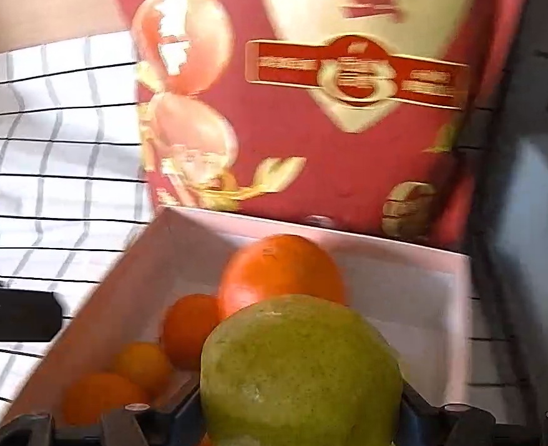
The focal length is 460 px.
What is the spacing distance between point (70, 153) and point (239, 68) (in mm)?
213

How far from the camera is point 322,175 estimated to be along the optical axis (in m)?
0.27

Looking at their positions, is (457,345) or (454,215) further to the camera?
(454,215)

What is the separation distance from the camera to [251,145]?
280 millimetres

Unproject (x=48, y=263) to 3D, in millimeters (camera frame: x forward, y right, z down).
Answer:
(363, -192, 31)

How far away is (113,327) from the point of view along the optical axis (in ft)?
0.82

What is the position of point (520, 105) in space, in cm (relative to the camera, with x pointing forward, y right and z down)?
(27.3, 16.2, -8.2)

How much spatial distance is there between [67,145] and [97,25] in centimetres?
11.3

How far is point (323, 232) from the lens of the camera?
0.27 meters

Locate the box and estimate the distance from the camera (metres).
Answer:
(456, 328), 0.223 metres

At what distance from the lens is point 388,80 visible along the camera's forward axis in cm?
23.3

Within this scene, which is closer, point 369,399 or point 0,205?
point 369,399

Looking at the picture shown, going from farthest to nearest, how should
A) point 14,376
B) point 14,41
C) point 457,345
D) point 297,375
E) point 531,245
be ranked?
point 14,41 > point 14,376 > point 531,245 > point 457,345 > point 297,375

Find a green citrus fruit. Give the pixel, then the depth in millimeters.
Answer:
[300,394], 100 millimeters

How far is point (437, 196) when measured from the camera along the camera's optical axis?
269 millimetres

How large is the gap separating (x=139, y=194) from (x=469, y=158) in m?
0.27

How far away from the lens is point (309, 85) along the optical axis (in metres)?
0.25

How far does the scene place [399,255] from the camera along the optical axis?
26.3 cm

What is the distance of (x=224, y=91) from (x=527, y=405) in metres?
0.24
